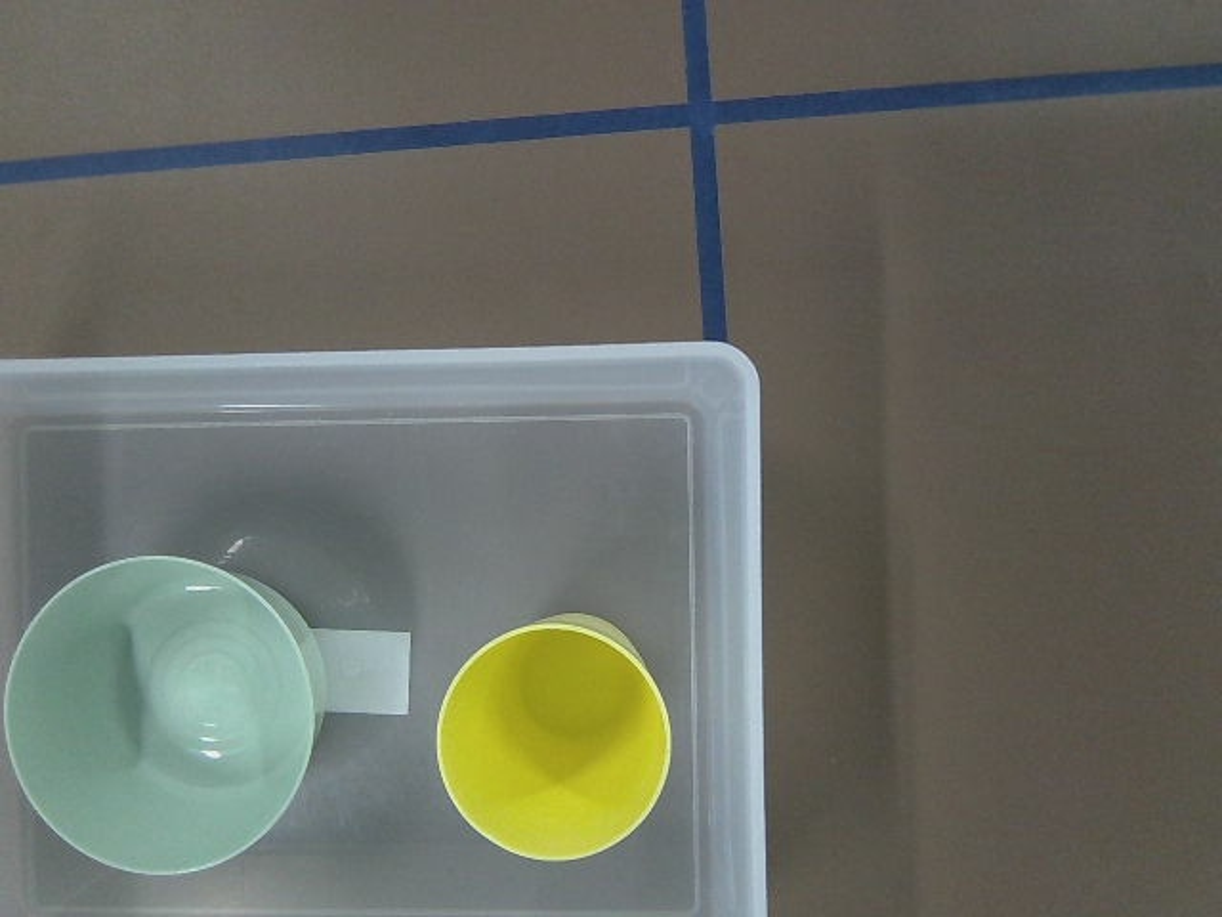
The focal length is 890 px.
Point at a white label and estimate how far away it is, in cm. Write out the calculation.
Location: (361, 669)
Edge pixels: (361, 631), (361, 713)
Size in pixels = 713 - 631 = 82 px
Actual size: about 3.5 cm
Distance = focal length * actual size / size in pixels = 890 * 3.5 / 82 = 38.0 cm
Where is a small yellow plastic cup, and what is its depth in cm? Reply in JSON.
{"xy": [554, 742], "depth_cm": 35.6}
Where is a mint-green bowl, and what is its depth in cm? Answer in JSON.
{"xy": [161, 709], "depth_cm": 36.8}
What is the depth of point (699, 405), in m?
0.367
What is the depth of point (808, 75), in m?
0.372
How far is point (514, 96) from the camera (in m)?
0.376
